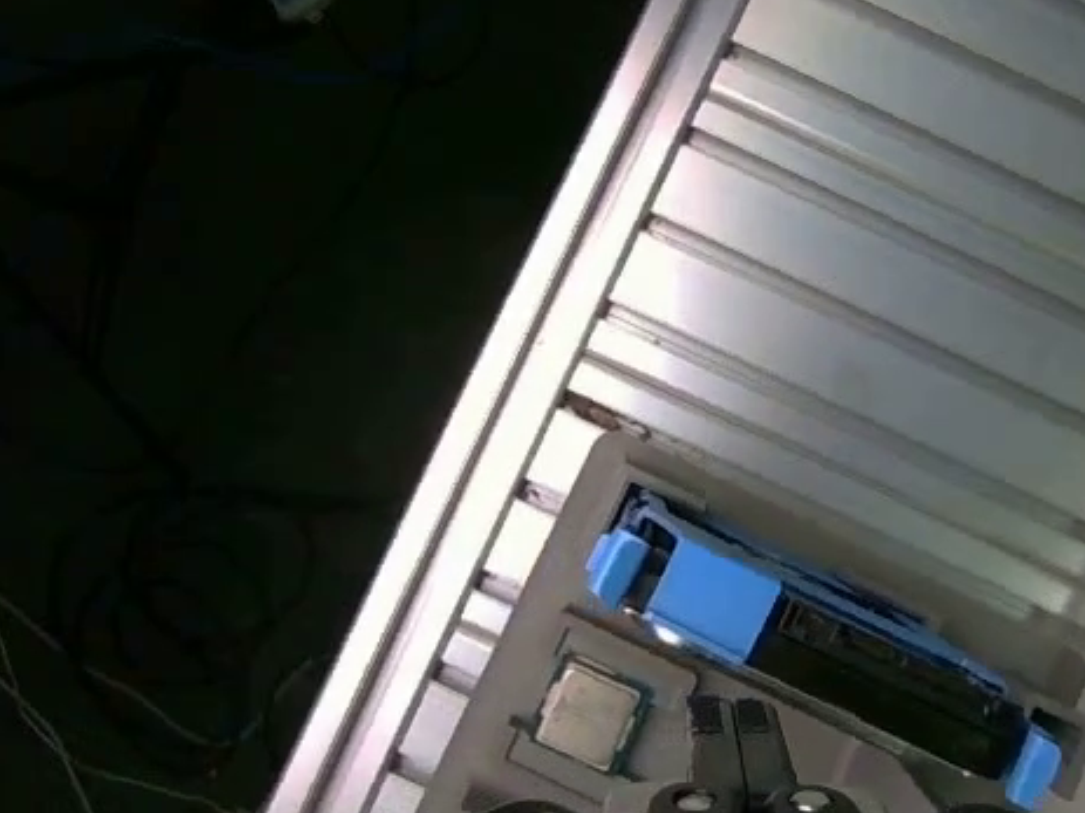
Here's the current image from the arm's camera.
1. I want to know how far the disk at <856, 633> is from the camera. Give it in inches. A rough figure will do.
roughly 9 in
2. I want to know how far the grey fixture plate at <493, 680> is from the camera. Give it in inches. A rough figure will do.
roughly 14 in
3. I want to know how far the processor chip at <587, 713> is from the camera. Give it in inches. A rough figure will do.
roughly 14 in
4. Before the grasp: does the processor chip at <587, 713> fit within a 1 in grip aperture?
no
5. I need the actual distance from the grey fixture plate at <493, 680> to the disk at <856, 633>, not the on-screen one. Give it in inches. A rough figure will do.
roughly 7 in
